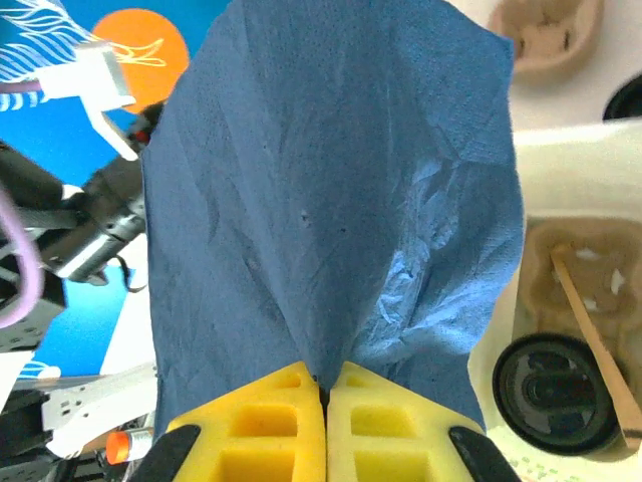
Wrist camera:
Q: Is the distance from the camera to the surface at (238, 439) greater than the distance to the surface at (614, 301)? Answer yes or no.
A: No
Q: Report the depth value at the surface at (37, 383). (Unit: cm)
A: ~69.7cm
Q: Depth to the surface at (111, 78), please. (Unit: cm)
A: ~25.8cm
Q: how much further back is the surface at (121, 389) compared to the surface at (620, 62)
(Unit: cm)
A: ~6.3cm
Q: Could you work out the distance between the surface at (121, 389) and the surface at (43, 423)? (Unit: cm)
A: ~8.5cm
